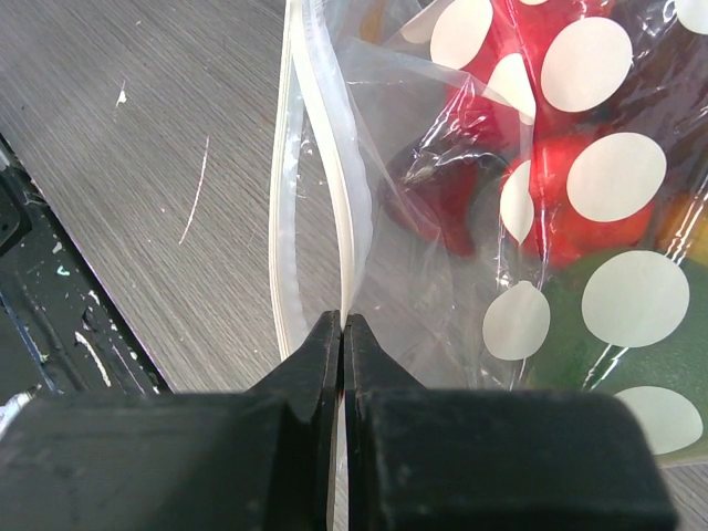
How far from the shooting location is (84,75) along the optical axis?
0.359 metres

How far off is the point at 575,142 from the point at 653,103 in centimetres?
2.4

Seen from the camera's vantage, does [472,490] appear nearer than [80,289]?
Yes

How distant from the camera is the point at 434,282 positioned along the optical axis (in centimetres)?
22.3

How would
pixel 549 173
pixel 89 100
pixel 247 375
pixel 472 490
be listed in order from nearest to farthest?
pixel 472 490 < pixel 549 173 < pixel 247 375 < pixel 89 100

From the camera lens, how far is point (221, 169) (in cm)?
29.7

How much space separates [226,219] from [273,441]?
0.865 feet

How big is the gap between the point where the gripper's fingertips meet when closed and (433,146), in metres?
0.091

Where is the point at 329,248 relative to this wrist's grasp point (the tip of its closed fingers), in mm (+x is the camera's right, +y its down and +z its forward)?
(-9, -31, 111)

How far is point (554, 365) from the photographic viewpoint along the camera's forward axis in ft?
0.530

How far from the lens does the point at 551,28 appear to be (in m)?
0.153

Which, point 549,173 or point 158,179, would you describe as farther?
point 158,179

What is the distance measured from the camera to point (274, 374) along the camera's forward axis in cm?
9.2

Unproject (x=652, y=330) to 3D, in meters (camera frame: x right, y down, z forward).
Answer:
(0.098, 0.019, 0.139)

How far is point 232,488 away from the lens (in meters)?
0.031

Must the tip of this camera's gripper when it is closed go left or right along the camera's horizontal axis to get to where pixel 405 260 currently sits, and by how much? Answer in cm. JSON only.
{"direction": "right", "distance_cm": 3.2}

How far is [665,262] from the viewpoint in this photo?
0.132m

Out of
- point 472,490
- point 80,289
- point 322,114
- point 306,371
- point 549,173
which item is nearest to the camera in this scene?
point 472,490

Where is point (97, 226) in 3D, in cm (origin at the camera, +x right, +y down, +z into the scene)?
(-18.4, -3.3, 31.7)

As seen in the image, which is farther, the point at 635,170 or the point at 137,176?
the point at 137,176

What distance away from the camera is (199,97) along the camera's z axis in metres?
0.317

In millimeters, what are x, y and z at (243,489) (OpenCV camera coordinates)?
(-8, 16, 32)

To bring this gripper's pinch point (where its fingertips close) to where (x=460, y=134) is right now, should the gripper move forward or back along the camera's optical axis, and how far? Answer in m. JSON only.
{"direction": "forward", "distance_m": 0.032}

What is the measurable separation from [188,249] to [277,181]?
7.6 cm

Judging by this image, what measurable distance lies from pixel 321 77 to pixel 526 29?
85mm

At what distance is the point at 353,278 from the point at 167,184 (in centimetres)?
23.0

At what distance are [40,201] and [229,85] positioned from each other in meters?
0.180
